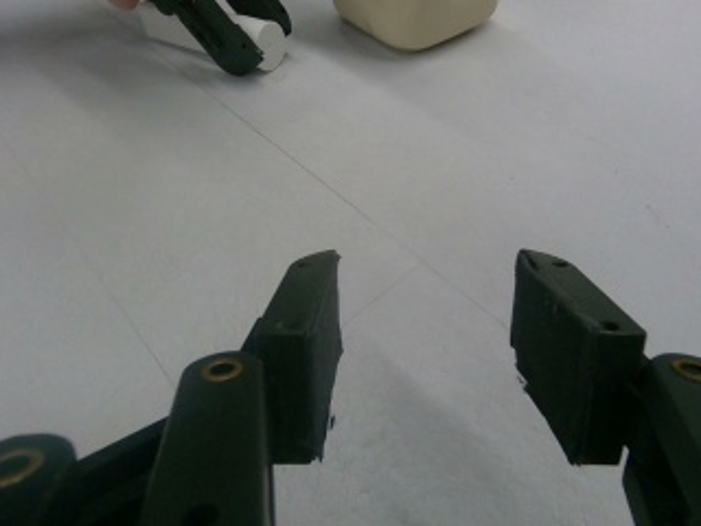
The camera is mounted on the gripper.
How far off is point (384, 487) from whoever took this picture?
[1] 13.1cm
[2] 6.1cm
[1] 13.1cm
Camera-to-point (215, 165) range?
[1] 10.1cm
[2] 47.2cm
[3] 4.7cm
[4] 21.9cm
[4] 21.9cm
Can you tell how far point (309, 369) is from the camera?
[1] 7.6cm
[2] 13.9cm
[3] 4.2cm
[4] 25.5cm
[1] 7.6cm
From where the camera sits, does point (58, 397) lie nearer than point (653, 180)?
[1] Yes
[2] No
[1] Yes
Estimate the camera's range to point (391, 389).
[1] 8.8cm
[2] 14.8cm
[2] 14.8cm
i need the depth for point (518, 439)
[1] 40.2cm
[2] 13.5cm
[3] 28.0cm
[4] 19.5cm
[2] 13.5cm
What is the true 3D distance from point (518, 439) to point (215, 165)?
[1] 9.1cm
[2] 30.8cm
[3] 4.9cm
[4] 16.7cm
[4] 16.7cm
